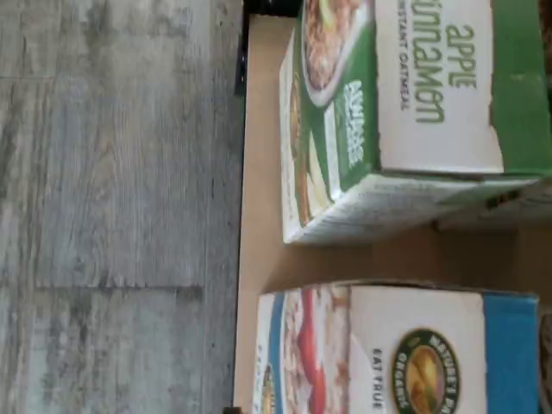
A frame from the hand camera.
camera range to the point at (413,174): 0.167 m
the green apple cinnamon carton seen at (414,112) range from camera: 0.170 m
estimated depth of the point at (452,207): 0.222 m
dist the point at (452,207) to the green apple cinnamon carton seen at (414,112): 0.067 m
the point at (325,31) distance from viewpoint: 0.218 m
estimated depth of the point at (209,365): 0.418 m
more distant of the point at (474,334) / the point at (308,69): The point at (308,69)
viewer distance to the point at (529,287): 0.374 m
